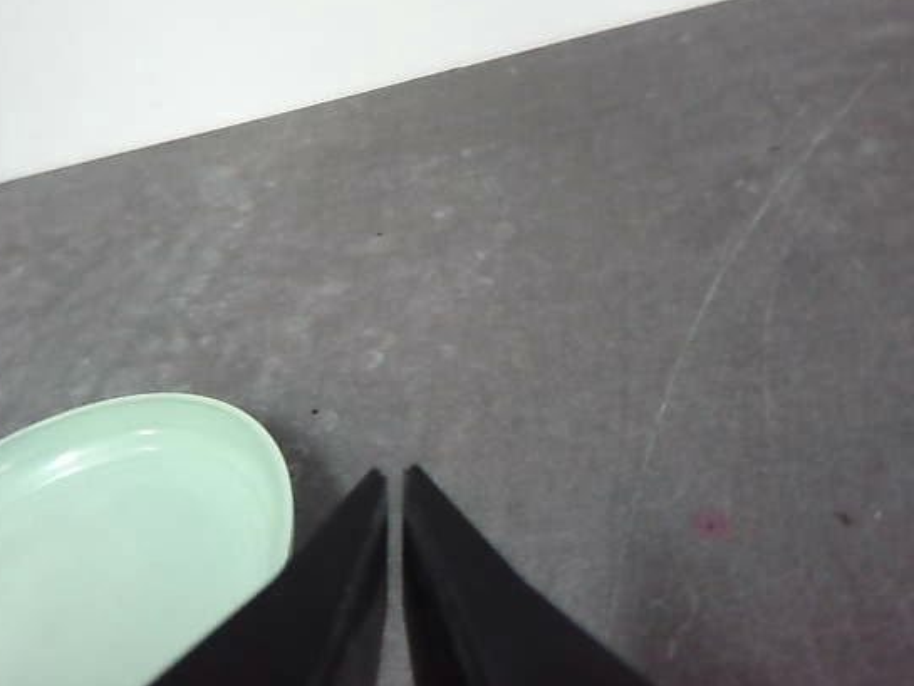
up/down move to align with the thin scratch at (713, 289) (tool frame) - down: 1.6 inches
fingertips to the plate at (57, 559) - 9.1 inches
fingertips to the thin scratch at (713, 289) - 10.1 inches
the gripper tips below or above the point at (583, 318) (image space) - below
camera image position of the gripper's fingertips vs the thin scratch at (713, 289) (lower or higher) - lower
